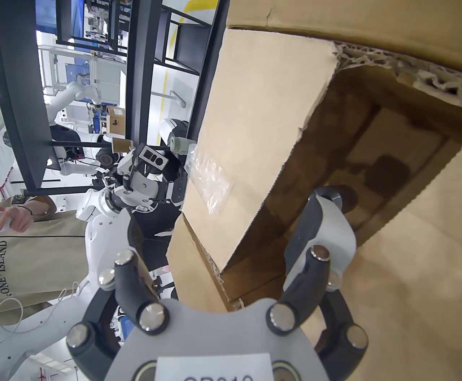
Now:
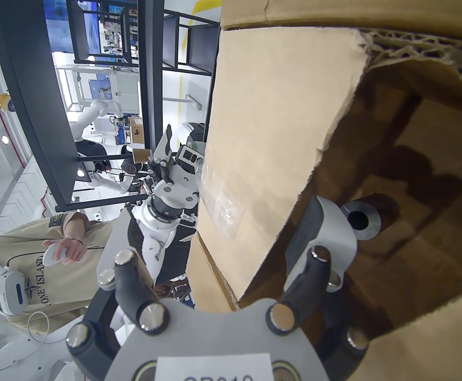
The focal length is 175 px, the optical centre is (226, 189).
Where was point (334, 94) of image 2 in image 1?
[313, 86]
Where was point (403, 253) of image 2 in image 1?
[361, 234]
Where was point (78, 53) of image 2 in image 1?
[62, 34]
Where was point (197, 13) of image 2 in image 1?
[189, 12]
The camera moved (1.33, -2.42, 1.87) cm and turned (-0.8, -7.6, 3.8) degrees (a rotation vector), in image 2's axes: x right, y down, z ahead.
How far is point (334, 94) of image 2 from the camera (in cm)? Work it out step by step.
Match in image 1: (313, 86)
Lens distortion: too large to triangulate
Estimated depth ≈ 6.7 cm
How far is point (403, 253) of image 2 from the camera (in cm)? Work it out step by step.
Match in image 1: (361, 234)
Lens distortion: too large to triangulate
Estimated depth ≈ 16.8 cm
